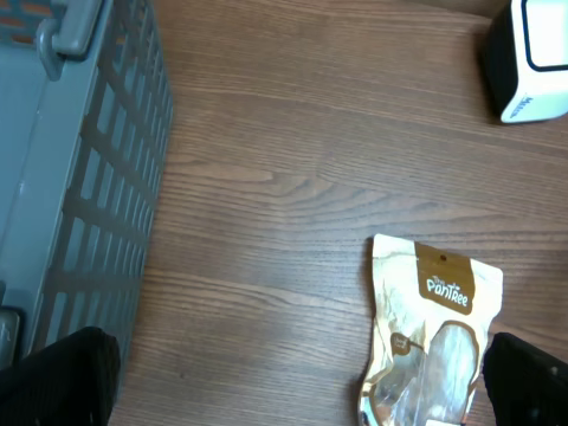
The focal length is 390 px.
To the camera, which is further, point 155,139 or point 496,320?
point 496,320

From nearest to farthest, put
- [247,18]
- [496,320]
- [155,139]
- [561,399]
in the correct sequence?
[561,399] < [155,139] < [496,320] < [247,18]

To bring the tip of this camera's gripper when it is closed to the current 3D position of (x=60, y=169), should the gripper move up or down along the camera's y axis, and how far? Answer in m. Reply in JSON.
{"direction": "up", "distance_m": 0.051}

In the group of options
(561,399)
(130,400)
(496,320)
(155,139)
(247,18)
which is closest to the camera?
(561,399)

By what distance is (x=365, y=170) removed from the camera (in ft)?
1.393

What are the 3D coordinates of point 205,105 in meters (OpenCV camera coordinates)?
(-0.086, -0.118, 0.427)

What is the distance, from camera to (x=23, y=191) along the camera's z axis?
15.2 centimetres

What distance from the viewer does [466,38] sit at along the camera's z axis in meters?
0.465

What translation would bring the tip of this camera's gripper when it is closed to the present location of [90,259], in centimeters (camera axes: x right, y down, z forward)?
(-10.9, -0.8, 11.9)

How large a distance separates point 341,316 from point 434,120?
0.818 ft

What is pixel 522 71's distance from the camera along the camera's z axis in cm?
38.4

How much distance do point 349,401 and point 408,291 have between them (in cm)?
12.6

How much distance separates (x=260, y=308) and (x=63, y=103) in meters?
0.277

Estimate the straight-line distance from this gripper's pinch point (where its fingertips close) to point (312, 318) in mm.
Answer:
306

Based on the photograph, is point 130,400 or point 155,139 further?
point 130,400

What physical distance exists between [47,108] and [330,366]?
33.0cm

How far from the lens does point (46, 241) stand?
0.491ft

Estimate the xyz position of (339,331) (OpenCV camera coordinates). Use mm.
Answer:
(57, 121, 390)

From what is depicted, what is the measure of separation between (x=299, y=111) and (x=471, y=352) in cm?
31.3

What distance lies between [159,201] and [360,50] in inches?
11.40

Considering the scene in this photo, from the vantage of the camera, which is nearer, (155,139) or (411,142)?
(155,139)

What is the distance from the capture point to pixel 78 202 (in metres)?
0.187

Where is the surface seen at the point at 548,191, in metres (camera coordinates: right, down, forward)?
(0.309, -0.026, 0.433)

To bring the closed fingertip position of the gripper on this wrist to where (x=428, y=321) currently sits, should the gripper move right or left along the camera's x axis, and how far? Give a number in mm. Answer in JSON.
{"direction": "right", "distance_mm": 133}

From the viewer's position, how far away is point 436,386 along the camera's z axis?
1.183 ft

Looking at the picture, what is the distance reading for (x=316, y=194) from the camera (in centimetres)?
41.6

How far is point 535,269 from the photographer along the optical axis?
1.363ft
